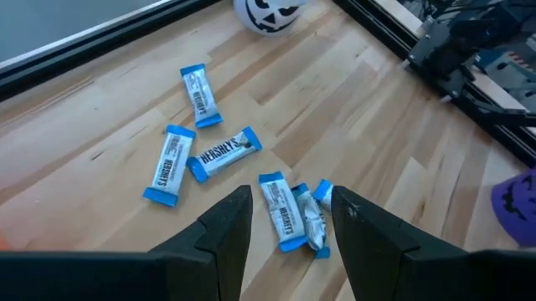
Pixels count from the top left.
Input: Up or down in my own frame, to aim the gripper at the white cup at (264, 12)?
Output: Move up.
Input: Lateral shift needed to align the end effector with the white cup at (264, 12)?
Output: About 2.0 cm left, I think.
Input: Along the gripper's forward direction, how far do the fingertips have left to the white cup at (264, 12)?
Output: Close to 36.0 cm.
